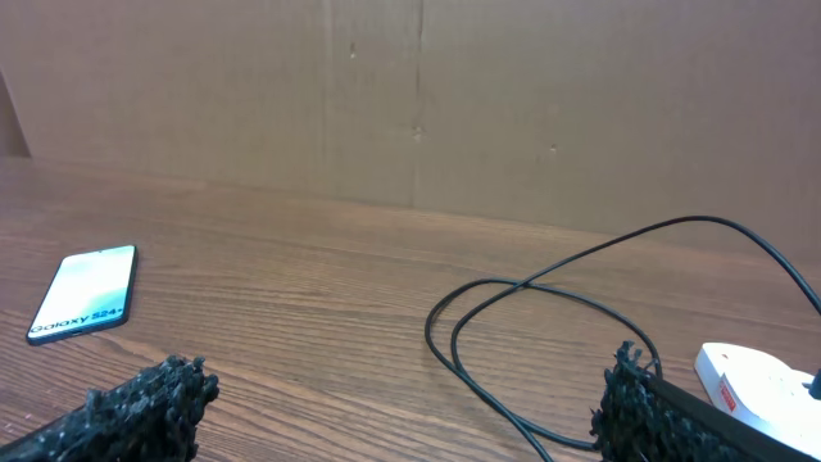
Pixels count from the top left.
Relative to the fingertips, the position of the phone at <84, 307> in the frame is higher.
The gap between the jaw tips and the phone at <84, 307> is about 438 mm.
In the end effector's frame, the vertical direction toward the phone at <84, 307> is down.
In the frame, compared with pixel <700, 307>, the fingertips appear lower.
